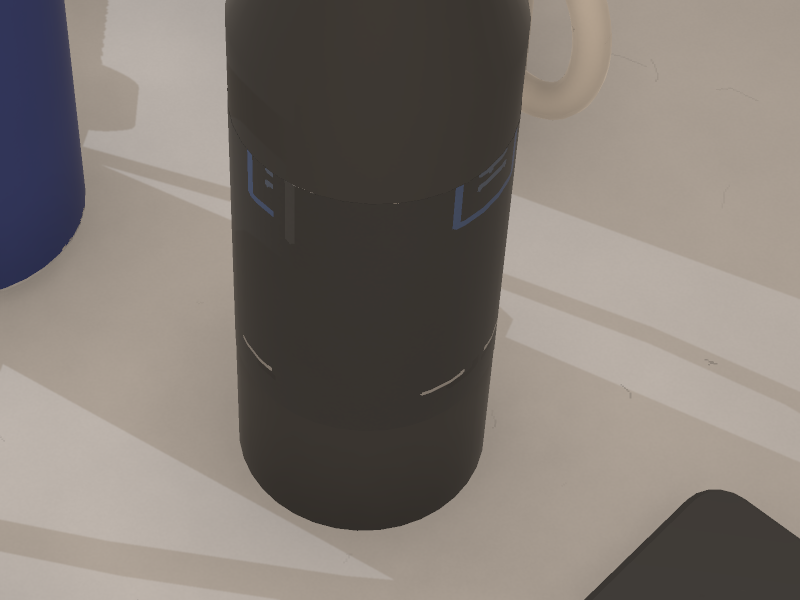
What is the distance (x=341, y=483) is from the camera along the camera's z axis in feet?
1.635

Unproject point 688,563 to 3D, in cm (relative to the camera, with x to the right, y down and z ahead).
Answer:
(6.6, 6.0, 49.6)

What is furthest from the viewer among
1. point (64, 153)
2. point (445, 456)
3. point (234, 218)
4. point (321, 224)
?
point (64, 153)

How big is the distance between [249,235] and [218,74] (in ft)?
0.540

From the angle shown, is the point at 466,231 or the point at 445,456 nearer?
the point at 466,231

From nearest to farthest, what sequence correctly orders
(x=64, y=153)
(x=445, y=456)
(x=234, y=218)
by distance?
(x=234, y=218), (x=445, y=456), (x=64, y=153)

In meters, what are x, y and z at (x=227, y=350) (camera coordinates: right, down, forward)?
(-0.043, 0.013, 0.546)

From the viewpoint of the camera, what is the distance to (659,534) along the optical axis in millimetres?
501

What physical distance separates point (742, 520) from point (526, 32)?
0.470ft

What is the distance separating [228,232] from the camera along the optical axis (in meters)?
0.571

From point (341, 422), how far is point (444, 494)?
4.6cm

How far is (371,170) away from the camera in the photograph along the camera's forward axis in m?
0.417

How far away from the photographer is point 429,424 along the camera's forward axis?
48.6cm

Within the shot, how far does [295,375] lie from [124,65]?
0.168 m

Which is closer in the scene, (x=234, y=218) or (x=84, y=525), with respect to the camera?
(x=234, y=218)

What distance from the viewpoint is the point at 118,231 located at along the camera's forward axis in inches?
22.42

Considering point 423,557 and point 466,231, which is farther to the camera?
point 423,557

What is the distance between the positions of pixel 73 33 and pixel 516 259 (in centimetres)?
14.7

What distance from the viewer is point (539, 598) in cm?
50.3

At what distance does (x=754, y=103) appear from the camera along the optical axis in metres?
0.608

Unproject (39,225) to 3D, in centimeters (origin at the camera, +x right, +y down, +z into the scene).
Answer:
(-9.0, -1.9, 54.2)

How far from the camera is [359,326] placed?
0.453m

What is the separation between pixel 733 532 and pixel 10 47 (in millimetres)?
199
